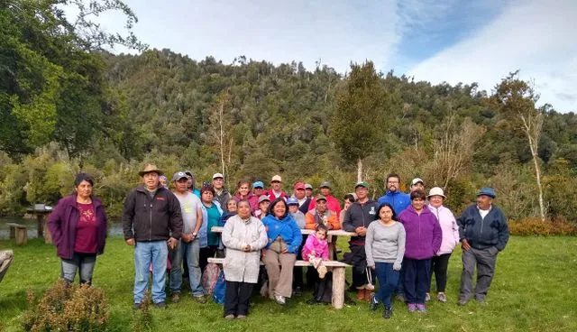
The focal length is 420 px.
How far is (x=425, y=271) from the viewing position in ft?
20.4

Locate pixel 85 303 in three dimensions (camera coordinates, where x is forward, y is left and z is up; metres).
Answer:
(4.60, 2.23, -1.51)

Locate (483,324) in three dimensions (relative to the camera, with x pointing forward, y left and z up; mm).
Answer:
(5684, -2639, -2139)

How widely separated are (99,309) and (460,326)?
14.8ft

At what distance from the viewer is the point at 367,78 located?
24.0 m

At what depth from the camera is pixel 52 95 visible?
11.7 m

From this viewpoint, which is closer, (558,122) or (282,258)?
(282,258)

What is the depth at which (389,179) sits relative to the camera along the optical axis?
691 centimetres

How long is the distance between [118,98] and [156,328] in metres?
12.7

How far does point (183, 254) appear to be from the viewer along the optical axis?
6.54 meters

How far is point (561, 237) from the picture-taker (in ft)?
52.7

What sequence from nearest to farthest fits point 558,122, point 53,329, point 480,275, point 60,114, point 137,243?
point 53,329, point 137,243, point 480,275, point 60,114, point 558,122

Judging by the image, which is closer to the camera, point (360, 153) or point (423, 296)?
point (423, 296)

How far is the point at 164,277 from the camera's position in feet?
19.1

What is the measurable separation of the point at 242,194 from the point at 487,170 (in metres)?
39.9

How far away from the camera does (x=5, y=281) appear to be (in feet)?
25.7

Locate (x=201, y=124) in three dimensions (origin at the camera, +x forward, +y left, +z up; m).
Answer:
(66.44, 13.75, 6.63)

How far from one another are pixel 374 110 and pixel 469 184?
21.7 feet

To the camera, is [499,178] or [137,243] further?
[499,178]

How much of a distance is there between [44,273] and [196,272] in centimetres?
423

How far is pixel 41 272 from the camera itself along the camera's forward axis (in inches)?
342

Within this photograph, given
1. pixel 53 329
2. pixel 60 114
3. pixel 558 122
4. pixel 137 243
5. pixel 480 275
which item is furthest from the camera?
pixel 558 122

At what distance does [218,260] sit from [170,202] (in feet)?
3.73
